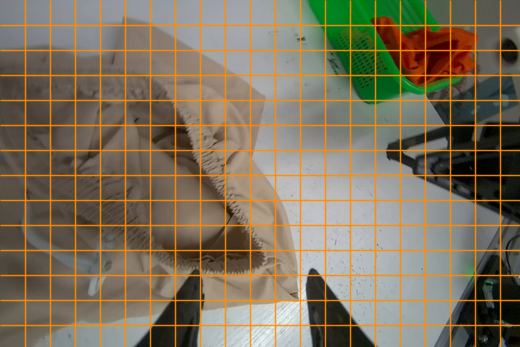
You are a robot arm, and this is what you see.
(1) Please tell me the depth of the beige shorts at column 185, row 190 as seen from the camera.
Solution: Roughly 22.1cm.
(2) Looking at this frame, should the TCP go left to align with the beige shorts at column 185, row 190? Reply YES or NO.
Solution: YES.
